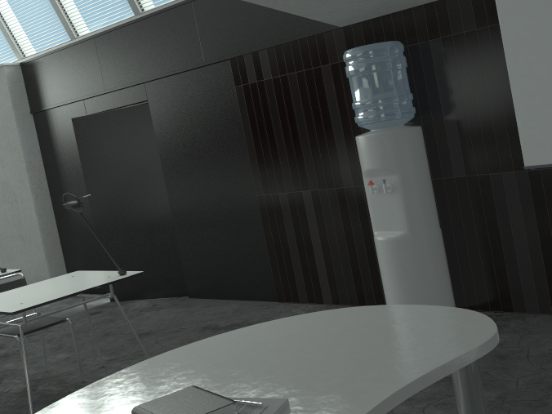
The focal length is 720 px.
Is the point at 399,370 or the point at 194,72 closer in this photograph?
the point at 399,370

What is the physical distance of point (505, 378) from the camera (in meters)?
3.61

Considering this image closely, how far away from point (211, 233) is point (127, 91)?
1546mm

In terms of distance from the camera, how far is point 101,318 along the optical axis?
628 cm

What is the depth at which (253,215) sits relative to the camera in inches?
231

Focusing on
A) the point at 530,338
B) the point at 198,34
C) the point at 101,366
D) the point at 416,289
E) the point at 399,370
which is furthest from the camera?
the point at 198,34

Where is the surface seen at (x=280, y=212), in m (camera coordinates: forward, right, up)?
(5.66, 0.03, -0.04)

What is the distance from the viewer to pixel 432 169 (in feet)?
15.6

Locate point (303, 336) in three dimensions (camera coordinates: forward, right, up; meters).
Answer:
(2.11, 0.08, -0.37)

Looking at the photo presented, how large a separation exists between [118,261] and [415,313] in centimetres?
504

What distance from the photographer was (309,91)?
17.2ft

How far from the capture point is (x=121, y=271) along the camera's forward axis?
4.29m

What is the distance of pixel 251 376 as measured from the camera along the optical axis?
1829 mm

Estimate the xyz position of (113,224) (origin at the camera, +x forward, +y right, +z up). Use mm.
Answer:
(6795, -1538, -171)

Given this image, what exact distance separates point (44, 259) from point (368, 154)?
14.6 feet

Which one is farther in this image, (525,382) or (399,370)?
(525,382)

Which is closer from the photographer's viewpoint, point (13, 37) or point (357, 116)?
point (357, 116)

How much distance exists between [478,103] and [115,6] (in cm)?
346

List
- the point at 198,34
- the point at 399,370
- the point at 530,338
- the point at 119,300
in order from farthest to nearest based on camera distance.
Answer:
the point at 119,300 → the point at 198,34 → the point at 530,338 → the point at 399,370

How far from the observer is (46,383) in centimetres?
462

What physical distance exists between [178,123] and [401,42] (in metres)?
2.24

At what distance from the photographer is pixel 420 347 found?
1.87 metres

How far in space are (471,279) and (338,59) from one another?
5.66 ft
